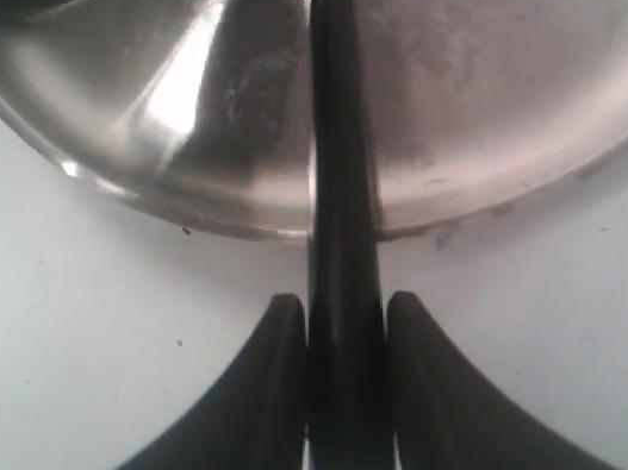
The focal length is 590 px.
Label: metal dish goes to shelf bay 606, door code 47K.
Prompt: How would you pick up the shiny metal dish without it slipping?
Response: Grip it firmly by the rim

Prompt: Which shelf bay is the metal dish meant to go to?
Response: Shelf bay 606

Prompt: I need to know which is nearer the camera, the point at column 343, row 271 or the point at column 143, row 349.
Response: The point at column 343, row 271

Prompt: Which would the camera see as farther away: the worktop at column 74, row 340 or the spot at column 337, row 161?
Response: The worktop

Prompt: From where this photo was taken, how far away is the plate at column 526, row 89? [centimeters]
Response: 15.6 cm

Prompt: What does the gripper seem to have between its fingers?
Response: A long, narrow black object is between its fingers.

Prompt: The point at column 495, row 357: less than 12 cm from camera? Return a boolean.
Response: False

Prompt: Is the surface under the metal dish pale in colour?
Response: Yes, the surface under it is whitish.

